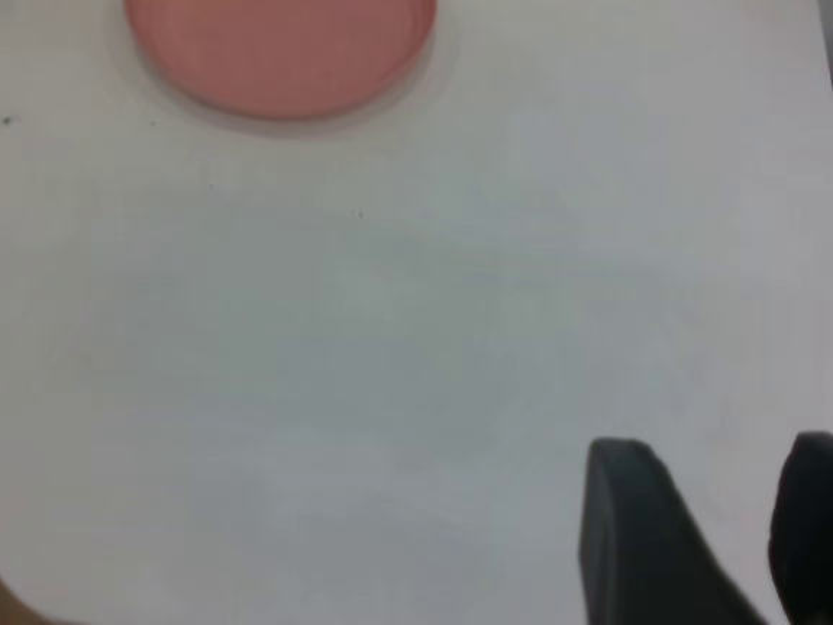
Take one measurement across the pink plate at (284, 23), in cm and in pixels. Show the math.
Actual size ≈ 19.7 cm
Edge pixels: (131, 23), (432, 23)
Size in pixels = 432 - 131 = 301 px
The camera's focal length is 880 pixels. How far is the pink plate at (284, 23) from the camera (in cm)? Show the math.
Depth = focal length · actual size / size in pixels = 880 · 19.7 / 301 = 57.6 cm
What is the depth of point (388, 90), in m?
0.571
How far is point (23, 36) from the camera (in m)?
0.575
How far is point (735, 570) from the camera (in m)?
0.425
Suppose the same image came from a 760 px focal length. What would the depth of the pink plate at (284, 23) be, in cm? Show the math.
Depth = focal length · actual size / size in pixels = 760 · 19.7 / 301 = 49.7 cm
